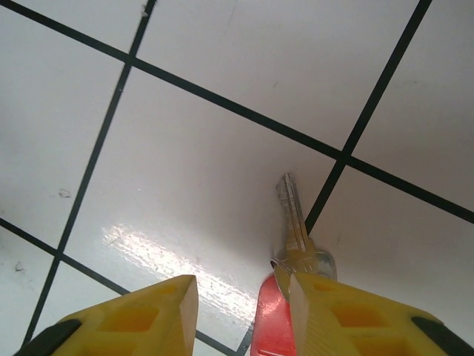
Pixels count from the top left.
**Question:** How far should the end effector advance along its axis to be level with the red tag at (270, 315)?
1. 0.019 m
2. 0.040 m
3. 0.082 m
**Answer:** 1

**Question:** Estimate the camera's range to the keys at (296, 226).
1. 0.120 m
2. 0.078 m
**Answer:** 1

**Question:** Tell me if the tool tip is pointed at the red tag at (270, 315) with no more than 0.02 m of miss.
1. No
2. Yes
**Answer:** 1

**Question:** need to line the fingers up with the keys at (296, 226), which way, left or right?
1. left
2. right
**Answer:** 2

